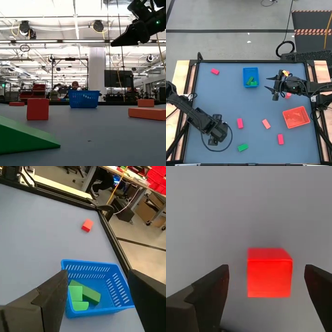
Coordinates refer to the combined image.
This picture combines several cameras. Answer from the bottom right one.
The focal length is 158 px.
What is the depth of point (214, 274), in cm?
8.8
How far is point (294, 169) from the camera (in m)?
0.122
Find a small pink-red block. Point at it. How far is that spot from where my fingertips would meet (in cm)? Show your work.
Where the fingertips would meet: pixel (267, 273), depth ~ 11.0 cm
Small pink-red block: pixel (269, 272), depth ~ 10.4 cm
Ahead = object depth - fingertip depth = 10.4 - 11.0 = -0.6 cm
Right of the fingertips ~ 0.1 cm
Down from the fingertips ~ -0.1 cm
Total distance = sqrt(ahead**2 + right**2 + down**2) = sqrt((-0.6)**2 + 0.1**2 + (-0.1)**2) = 0.6 cm
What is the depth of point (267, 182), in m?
0.123
